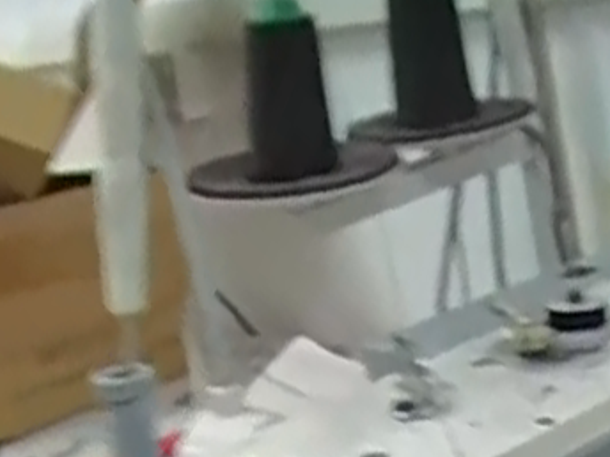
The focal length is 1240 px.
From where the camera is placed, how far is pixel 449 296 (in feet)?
3.15

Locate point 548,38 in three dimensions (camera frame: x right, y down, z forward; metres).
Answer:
(0.239, -0.187, 1.207)

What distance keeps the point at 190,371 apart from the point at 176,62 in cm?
45.8

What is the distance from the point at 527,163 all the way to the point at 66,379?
0.50 m

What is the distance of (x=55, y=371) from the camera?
1158 mm

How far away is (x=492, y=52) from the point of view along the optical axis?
1095mm

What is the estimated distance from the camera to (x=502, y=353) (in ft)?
1.39

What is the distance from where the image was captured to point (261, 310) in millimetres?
1520

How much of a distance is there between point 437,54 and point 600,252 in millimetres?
466

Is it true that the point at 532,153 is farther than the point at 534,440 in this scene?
Yes

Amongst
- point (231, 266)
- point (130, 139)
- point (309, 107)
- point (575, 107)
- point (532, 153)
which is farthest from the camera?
point (231, 266)

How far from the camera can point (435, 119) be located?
0.83 meters

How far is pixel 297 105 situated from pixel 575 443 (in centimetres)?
41.6

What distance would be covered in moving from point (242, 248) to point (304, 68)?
780 mm

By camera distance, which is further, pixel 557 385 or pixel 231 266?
pixel 231 266

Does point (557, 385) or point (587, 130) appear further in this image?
point (587, 130)

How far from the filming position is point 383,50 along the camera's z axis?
86.6 centimetres

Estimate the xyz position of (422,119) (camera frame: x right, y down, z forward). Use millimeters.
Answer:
(80, -74, 843)

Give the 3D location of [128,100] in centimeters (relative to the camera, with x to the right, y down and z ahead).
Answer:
(-4.4, -3.2, 32.0)

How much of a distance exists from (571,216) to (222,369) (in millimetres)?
379

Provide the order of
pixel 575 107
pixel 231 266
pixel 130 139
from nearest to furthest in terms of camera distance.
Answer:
pixel 130 139 < pixel 575 107 < pixel 231 266

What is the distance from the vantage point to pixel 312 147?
74.3 centimetres

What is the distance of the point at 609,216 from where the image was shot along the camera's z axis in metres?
1.15
